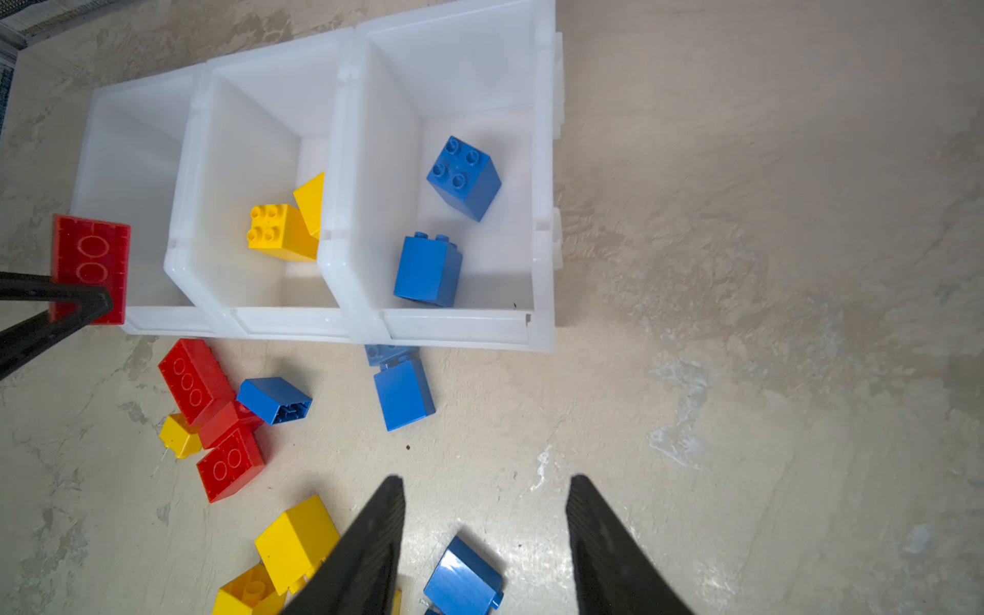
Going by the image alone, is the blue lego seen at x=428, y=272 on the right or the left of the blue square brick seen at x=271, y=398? right
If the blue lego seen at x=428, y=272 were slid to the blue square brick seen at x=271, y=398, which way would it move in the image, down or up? down
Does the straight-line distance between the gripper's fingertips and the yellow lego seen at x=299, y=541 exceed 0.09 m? yes
